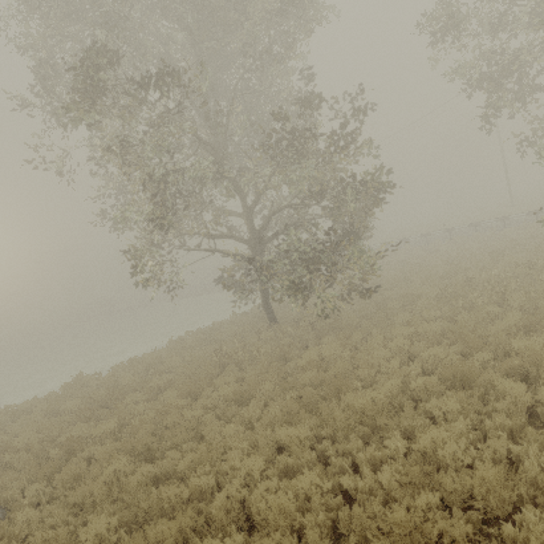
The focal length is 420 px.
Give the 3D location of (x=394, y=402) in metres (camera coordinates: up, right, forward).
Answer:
(-2.62, 2.43, 8.15)

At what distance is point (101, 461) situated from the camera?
9.12 meters

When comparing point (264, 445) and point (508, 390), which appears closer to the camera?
point (508, 390)

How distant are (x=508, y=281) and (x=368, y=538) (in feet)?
34.8

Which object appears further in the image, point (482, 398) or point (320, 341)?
point (320, 341)

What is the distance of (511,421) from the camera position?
611 centimetres

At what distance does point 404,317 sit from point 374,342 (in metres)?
2.01

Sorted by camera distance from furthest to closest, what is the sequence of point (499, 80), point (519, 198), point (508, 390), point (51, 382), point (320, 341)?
point (519, 198) > point (51, 382) > point (499, 80) > point (320, 341) > point (508, 390)

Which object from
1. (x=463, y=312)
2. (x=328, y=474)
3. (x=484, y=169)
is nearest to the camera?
(x=328, y=474)

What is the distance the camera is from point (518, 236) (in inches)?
952

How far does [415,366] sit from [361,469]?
4725 millimetres

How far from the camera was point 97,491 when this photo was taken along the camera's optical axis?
24.2 feet

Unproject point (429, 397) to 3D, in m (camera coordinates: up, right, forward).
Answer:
(-2.47, 3.07, 8.02)

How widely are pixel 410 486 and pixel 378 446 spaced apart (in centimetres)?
170

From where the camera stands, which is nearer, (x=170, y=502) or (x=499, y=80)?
(x=170, y=502)

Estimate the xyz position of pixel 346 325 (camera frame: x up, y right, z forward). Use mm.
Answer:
(-1938, 2613, 14585)

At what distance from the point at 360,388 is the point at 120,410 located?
7.20 metres

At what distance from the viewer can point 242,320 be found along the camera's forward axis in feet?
73.2

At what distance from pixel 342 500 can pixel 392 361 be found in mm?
4381

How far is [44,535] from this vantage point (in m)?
6.44

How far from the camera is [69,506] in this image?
24.7 feet

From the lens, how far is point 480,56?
16540 millimetres

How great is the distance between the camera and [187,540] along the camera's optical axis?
5.85m
